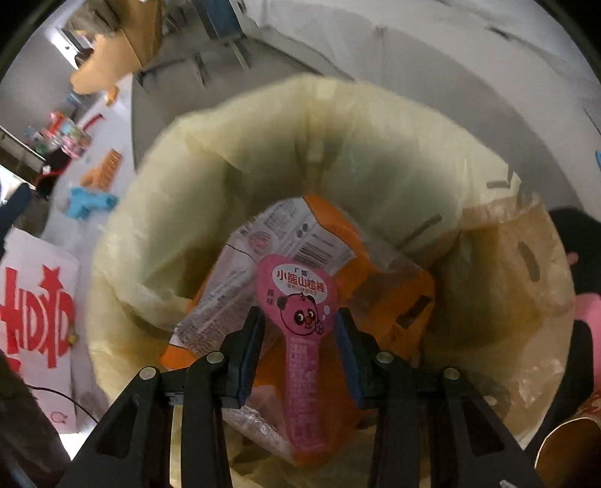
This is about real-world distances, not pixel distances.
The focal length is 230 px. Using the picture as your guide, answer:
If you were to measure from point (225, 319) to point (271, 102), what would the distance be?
0.350 ft

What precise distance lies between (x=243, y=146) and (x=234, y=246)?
5.2cm

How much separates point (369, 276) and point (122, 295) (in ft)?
0.42

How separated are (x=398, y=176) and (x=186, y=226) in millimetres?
108

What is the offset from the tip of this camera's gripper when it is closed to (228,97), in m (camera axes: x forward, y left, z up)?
(0.723, 0.330, 0.768)

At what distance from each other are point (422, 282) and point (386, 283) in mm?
22

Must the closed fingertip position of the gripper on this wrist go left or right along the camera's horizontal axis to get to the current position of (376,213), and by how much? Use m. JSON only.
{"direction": "right", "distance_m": 0.041}

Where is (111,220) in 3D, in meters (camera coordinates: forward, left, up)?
(0.090, 0.098, 0.018)

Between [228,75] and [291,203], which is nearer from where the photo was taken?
[291,203]

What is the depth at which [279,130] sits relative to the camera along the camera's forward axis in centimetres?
9.7

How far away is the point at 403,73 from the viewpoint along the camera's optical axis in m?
0.38

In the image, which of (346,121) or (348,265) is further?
(348,265)

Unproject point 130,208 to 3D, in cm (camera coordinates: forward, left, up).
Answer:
(9.1, 8.4, 2.3)

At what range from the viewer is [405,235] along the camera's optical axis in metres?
0.11

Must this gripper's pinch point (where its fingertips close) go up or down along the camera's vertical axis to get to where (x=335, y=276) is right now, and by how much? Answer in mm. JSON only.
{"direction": "up", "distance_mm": 25}

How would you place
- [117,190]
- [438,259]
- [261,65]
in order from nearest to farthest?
1. [438,259]
2. [117,190]
3. [261,65]

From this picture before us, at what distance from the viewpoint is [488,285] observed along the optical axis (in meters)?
0.07

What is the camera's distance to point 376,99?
0.08 metres

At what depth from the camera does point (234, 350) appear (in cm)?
8.1

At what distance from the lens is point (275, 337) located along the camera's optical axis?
102mm

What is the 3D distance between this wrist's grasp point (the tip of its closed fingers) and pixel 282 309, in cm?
2.9

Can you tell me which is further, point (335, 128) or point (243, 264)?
point (243, 264)

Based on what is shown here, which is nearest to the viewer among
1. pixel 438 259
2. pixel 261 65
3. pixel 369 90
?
pixel 369 90

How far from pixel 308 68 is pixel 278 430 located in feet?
3.88

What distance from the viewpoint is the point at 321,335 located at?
10.4 cm

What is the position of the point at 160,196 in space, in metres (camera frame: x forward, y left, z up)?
(0.096, 0.067, 0.028)

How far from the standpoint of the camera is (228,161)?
0.10 m
